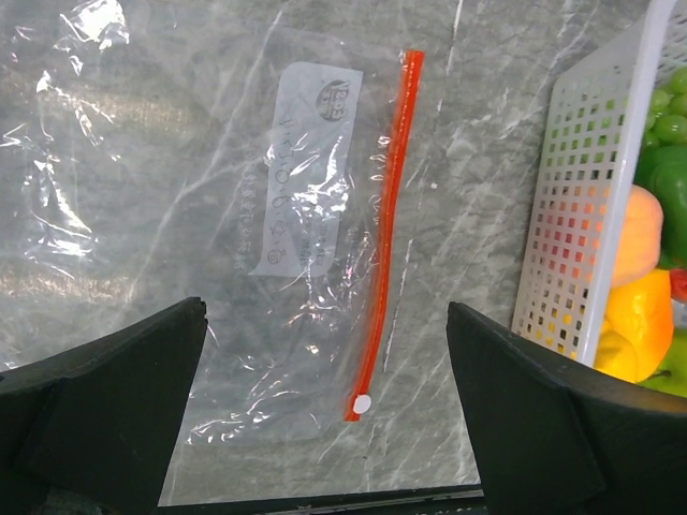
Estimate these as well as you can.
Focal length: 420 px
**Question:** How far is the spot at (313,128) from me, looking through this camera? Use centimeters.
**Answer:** Looks like 27.2cm.

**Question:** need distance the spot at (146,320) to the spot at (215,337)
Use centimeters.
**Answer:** Just about 16.6cm.

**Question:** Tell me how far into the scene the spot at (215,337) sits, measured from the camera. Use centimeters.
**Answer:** The camera is 27.9cm from the spot at (215,337).

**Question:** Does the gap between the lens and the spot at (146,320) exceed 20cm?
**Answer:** no

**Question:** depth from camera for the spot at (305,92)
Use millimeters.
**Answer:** Its depth is about 266mm.

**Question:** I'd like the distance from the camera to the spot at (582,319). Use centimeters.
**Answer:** Around 25.4cm.

